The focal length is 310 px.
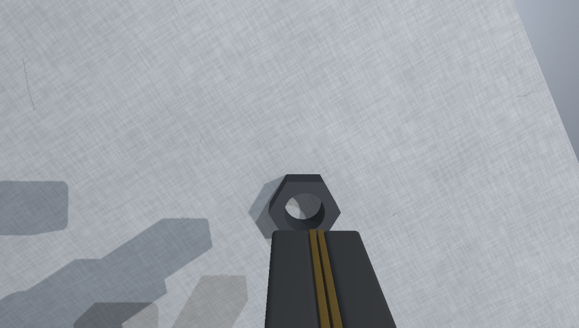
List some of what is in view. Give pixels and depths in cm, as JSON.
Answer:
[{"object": "nut", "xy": [303, 186], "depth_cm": 18.3}]

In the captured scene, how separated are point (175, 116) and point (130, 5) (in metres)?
0.069

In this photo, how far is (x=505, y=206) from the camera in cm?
20.9

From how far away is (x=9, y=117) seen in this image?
0.193 metres

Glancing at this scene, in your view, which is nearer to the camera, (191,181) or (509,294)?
(191,181)

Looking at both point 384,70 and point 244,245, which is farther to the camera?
point 244,245

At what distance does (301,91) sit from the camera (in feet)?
0.630

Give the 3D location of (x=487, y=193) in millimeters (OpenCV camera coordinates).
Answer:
(134, 20, 207)

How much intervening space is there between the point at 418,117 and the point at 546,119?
8.3cm

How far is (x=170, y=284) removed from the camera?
21.8 centimetres

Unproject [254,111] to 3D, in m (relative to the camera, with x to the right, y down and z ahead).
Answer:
(-0.022, -0.034, 0.194)

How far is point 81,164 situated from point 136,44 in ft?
0.281

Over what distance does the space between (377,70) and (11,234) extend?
26.6cm

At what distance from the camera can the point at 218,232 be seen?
210mm

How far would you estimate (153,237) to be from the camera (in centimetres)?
21.0

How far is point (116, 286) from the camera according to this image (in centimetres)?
21.7

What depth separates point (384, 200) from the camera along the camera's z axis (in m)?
0.207

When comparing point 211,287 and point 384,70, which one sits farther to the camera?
point 211,287
